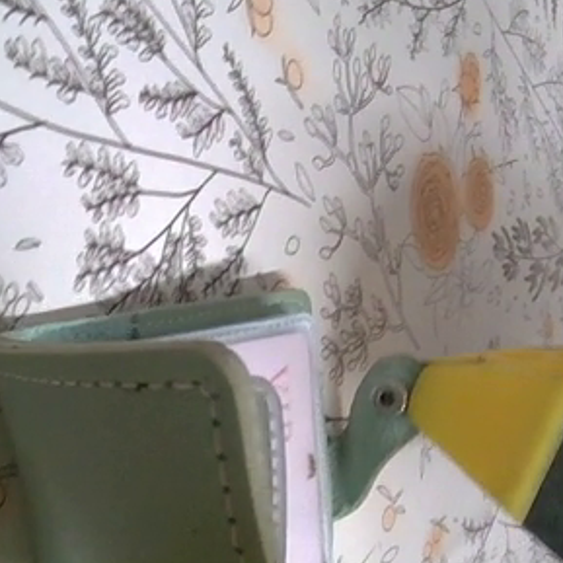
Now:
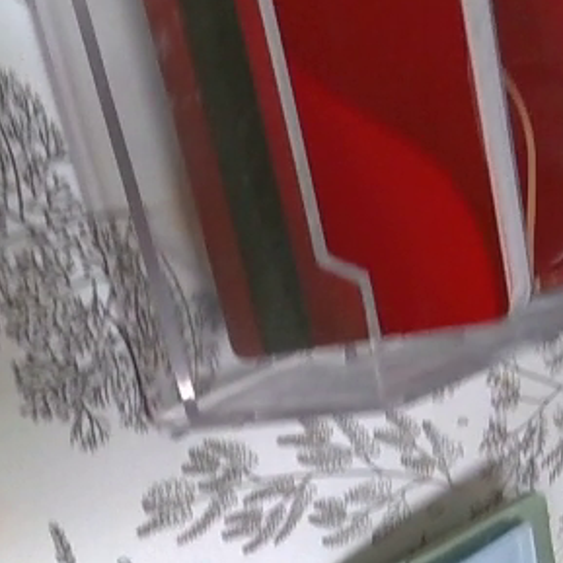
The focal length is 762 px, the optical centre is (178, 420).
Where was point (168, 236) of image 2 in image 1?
out of view
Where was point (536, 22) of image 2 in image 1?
out of view
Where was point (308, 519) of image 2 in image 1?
out of view
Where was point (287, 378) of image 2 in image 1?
out of view
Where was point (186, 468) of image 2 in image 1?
out of view
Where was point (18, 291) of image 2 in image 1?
out of view
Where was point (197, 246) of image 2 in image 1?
out of view
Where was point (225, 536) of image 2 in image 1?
out of view
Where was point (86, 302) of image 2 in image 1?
out of view
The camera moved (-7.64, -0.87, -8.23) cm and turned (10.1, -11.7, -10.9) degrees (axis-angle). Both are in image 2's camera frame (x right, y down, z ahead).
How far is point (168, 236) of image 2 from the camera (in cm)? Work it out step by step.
In image 1: out of view, so can't triangulate
Depth ≈ 15.2 cm
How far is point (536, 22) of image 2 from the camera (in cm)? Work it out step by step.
In image 1: out of view, so can't triangulate
Depth ≈ 13.1 cm
